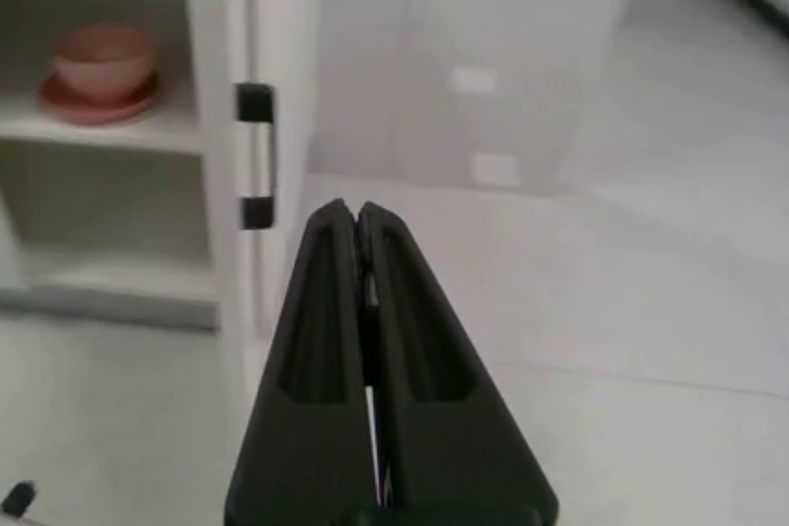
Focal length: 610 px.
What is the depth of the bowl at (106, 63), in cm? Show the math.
True size: about 12.2 cm
Edge pixels: (54, 63), (153, 63)
Size in the image = 153 - 54 = 99 px
Distance from the camera = focal length * true size / size in the image = 610 * 12.2 / 99 = 75.2 cm
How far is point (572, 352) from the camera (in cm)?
100.3
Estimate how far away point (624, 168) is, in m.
1.38
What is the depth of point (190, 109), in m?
0.80
